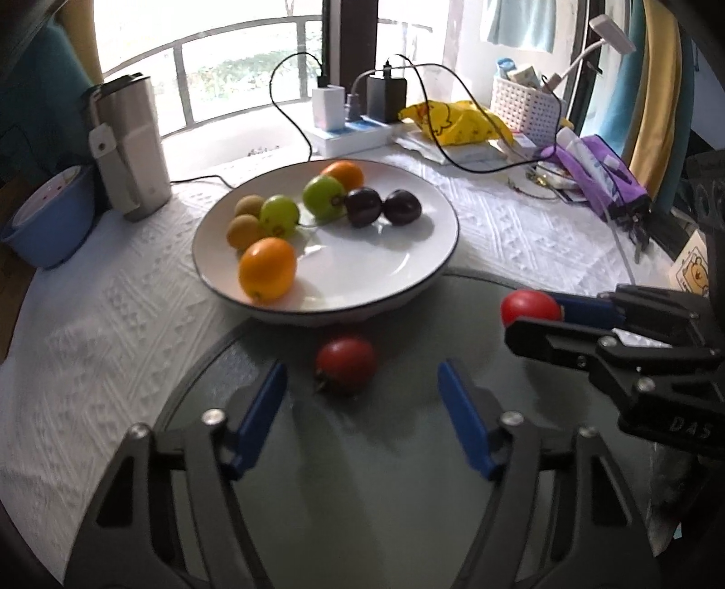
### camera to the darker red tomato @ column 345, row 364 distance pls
Estimated at 4.3 in.

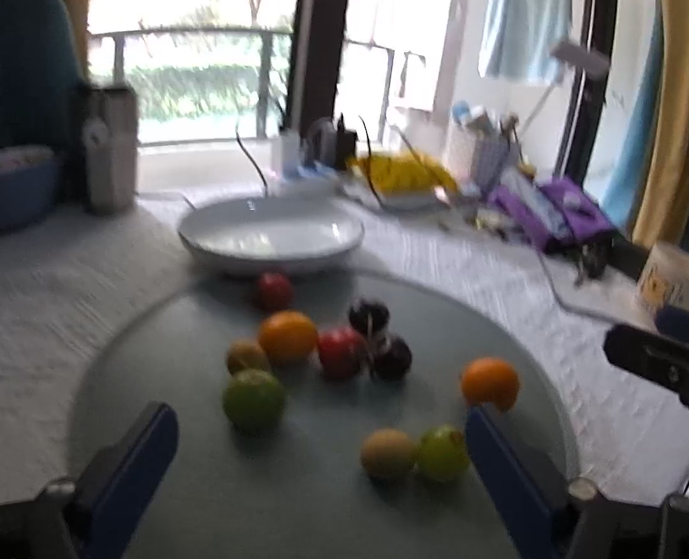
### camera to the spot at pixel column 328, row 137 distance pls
Estimated at 21.6 in.

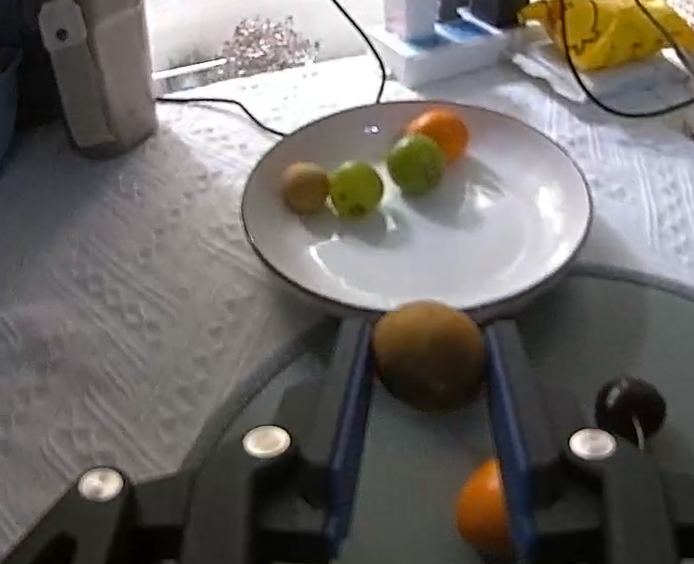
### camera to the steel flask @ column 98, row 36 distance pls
Estimated at 11.5 in.

